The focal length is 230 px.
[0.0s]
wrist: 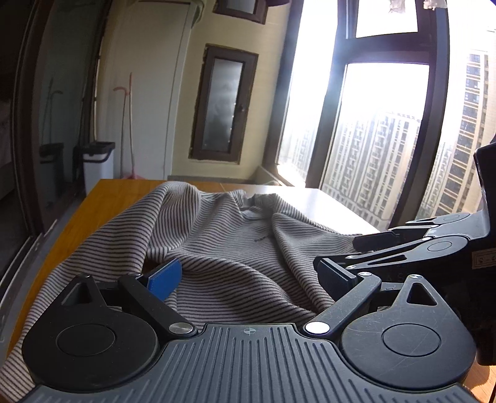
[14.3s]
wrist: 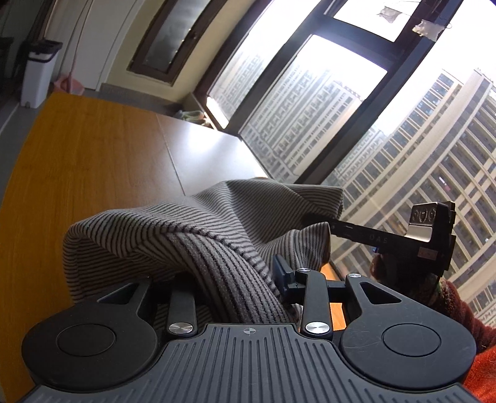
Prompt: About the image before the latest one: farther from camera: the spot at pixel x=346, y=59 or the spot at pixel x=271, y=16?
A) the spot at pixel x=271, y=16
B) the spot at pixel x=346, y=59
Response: A

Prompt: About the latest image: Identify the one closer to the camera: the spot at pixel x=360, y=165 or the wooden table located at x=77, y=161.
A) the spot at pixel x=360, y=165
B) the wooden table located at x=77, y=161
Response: B

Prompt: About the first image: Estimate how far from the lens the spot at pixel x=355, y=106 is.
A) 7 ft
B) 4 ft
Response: B

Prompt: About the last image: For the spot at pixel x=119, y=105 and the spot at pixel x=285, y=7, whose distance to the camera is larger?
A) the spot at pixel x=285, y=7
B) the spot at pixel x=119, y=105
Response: A

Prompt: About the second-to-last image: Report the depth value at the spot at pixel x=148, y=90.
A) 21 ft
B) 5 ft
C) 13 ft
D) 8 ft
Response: B

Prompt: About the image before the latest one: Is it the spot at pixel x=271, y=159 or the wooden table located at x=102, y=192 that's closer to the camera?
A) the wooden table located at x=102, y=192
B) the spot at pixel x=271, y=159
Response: A

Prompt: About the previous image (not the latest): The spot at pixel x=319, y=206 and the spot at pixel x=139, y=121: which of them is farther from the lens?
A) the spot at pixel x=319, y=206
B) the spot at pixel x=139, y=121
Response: B

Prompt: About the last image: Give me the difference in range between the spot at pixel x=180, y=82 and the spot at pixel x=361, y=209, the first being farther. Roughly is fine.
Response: 3 ft

